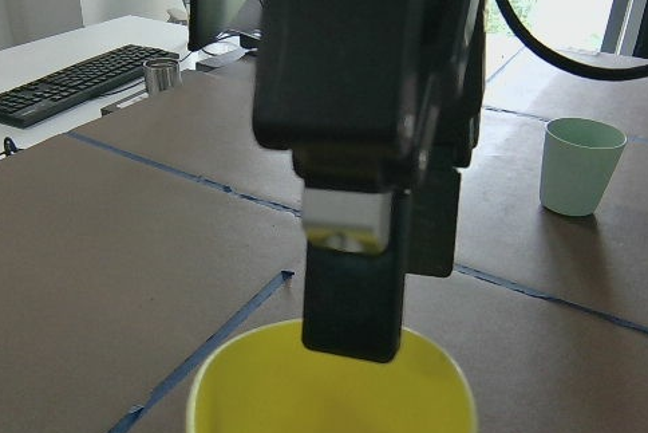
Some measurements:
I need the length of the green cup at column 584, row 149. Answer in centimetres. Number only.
10.0
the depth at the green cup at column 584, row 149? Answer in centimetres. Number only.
59.0
